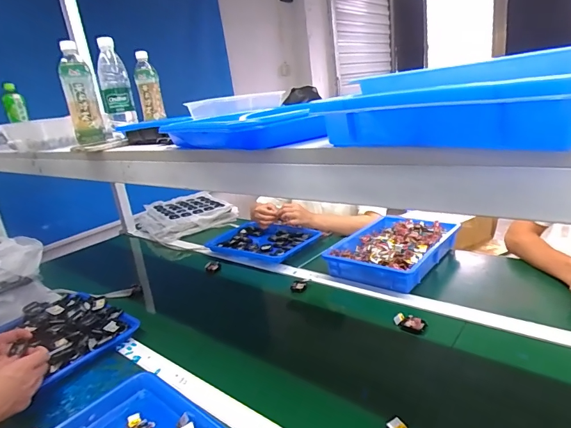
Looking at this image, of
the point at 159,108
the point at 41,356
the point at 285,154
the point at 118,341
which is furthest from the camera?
the point at 159,108

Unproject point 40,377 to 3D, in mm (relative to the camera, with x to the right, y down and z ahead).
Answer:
(-410, 272, 629)

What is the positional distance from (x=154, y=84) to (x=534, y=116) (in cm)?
96.8

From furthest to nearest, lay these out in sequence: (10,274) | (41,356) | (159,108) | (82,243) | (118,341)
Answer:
(82,243) → (159,108) → (10,274) → (118,341) → (41,356)

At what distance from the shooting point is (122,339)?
0.795 m

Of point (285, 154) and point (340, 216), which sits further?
point (340, 216)

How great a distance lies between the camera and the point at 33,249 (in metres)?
0.955

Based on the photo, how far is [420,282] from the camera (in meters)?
0.900

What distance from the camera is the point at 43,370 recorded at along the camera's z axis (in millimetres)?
635

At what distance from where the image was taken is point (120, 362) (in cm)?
73.4

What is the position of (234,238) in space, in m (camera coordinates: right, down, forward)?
(-0.165, 0.080, 1.221)

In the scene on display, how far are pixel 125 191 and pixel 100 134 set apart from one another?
25.73 inches

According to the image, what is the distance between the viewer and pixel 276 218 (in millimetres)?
1247

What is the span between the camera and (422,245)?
97.0 cm

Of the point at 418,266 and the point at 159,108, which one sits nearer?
the point at 418,266

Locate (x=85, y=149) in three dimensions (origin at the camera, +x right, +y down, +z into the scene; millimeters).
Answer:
(-326, -105, 614)

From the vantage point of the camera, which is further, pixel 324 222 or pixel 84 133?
pixel 324 222

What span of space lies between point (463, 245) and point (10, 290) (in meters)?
2.326

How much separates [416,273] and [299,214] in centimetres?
44.4

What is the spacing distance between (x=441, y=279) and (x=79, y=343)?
0.851 m

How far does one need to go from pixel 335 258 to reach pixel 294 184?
570 millimetres

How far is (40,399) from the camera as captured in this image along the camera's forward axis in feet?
2.158

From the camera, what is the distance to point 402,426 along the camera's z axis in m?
0.518
